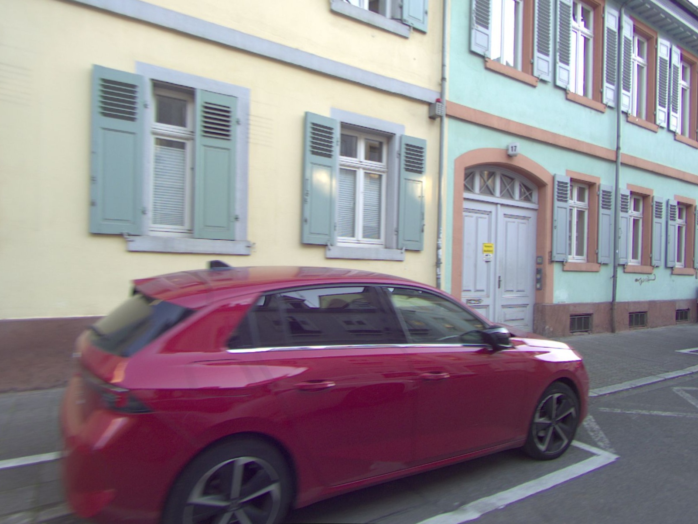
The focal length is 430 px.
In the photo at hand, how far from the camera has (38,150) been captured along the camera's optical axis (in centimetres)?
435

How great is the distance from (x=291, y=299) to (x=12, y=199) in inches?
145

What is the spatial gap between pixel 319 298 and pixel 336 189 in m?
4.26

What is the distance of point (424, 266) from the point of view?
7381 mm

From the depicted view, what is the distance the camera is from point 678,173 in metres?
12.6

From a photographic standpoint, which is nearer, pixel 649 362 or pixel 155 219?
pixel 155 219

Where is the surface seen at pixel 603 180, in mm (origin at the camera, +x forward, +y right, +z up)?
(10541, 6065, 1854)

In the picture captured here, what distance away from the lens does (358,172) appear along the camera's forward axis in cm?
682

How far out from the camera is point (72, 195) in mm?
4546

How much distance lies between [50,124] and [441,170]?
5.73 meters

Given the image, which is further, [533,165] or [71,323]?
[533,165]

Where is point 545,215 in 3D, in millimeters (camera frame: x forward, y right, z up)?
(9266, 4131, 943)

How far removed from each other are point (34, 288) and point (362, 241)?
4.40 meters

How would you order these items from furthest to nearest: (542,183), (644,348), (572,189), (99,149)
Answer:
(572,189), (542,183), (644,348), (99,149)

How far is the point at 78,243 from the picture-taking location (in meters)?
4.59

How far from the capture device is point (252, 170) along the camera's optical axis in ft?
18.6

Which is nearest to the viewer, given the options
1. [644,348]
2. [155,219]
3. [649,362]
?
[155,219]

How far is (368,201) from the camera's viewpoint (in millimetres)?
7138

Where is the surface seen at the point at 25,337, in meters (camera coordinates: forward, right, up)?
(4.28, -3.34, -0.75)

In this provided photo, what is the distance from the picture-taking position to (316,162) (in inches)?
241

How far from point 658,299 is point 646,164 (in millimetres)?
3524

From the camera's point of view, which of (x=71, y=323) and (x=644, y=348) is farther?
(x=644, y=348)

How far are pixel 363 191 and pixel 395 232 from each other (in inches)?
32.6
